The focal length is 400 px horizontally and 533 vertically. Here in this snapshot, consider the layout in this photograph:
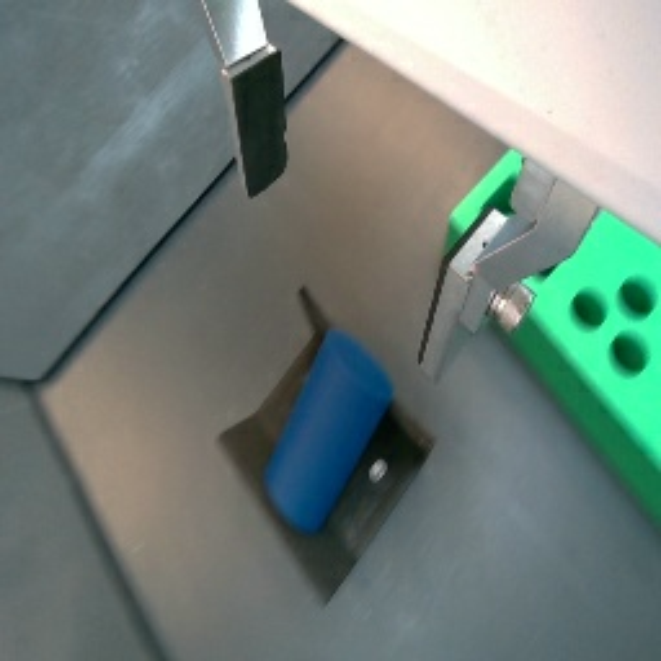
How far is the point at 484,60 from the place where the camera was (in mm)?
72

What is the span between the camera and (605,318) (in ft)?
0.894

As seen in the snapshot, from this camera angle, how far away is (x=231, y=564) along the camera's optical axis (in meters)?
0.317

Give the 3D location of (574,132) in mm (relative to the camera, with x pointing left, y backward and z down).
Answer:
(-41, -66, -24)

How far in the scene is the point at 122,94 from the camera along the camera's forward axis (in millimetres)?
368

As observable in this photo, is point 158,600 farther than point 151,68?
No

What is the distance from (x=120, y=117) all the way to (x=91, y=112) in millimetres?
23

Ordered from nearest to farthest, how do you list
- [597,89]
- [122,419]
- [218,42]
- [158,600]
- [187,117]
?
[597,89] < [218,42] < [158,600] < [122,419] < [187,117]

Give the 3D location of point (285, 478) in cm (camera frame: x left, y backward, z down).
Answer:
(2.6, -27.9, 7.7)

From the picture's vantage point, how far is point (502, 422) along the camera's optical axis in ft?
1.023

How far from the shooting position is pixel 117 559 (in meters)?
0.332

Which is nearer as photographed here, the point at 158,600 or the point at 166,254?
the point at 158,600

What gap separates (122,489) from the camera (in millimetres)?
346

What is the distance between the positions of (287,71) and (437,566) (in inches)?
14.71

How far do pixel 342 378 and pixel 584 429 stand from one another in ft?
0.630

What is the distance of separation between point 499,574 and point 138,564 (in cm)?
28.2

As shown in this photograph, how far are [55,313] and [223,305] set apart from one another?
159mm

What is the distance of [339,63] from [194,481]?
34.7cm

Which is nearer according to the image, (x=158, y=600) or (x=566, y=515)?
(x=566, y=515)

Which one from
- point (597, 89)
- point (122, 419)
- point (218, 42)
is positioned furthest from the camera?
point (122, 419)

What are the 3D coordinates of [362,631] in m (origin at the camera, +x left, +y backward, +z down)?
(-0.029, -0.290, 0.164)

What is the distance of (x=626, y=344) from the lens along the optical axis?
276 millimetres

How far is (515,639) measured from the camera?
27.4 cm
